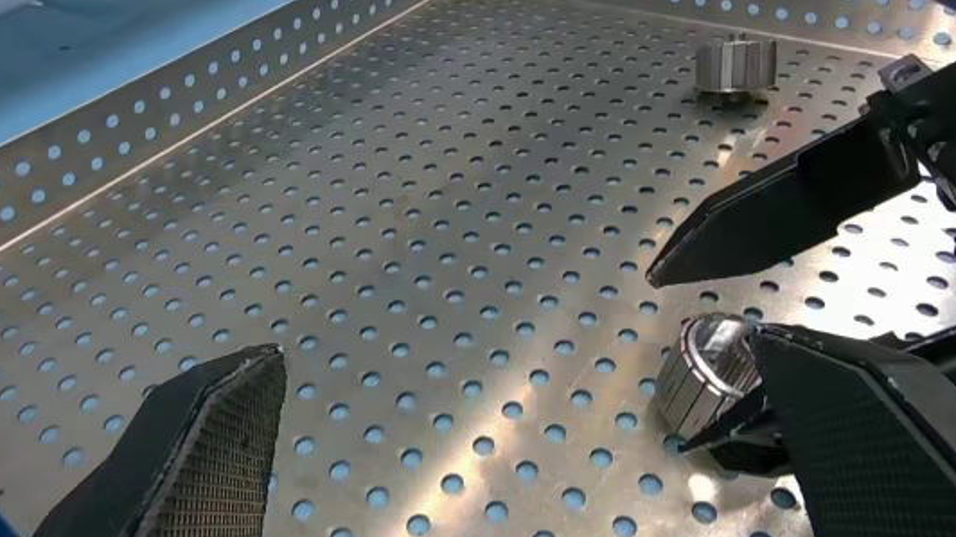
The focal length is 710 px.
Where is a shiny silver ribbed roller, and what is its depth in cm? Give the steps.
Pixel: (708, 372)
Edge pixels: (657, 405), (754, 327)
Apparent size = √((754 − 657)² + (405 − 327)²) = 124 px
Actual size ≈ 3.7 cm
Depth = focal length × actual size ÷ apparent size = 710 × 3.7 ÷ 124 = 21.2 cm
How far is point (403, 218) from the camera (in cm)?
29.7
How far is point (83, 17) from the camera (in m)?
0.51
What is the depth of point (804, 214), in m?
0.20
